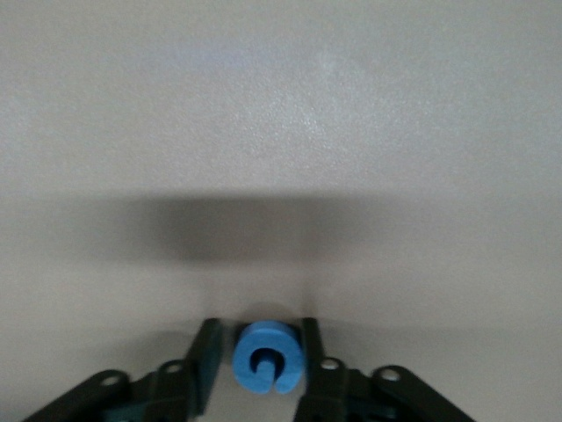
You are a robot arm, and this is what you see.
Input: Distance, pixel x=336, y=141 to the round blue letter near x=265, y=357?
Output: 9.7 centimetres.
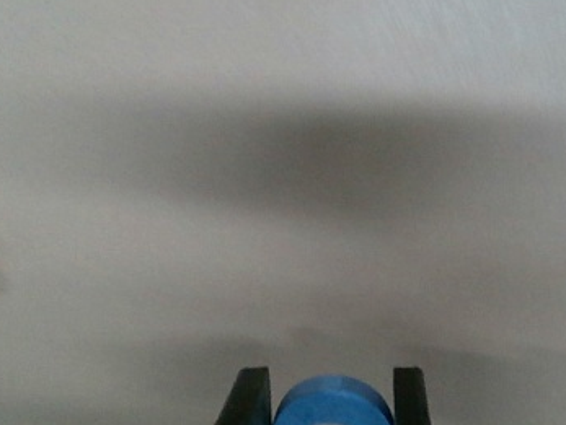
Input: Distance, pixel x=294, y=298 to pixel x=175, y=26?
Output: 8.7 centimetres.
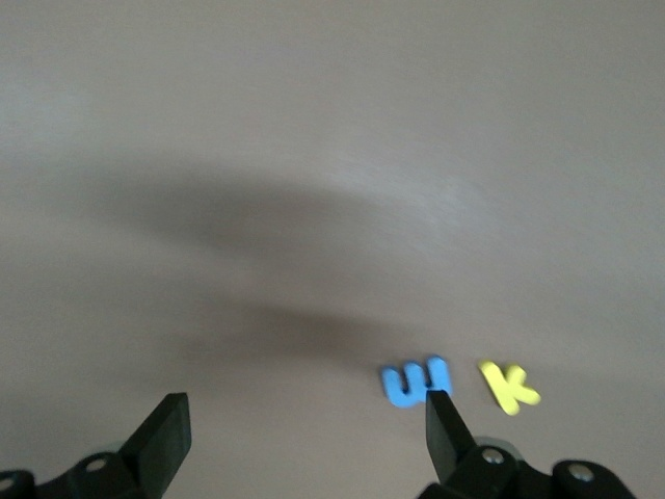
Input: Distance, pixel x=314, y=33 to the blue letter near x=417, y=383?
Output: 20.1 centimetres.
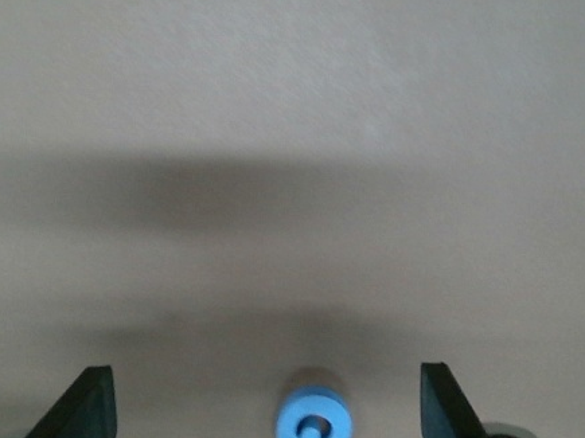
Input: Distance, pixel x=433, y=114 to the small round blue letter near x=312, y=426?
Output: 14.0 centimetres.
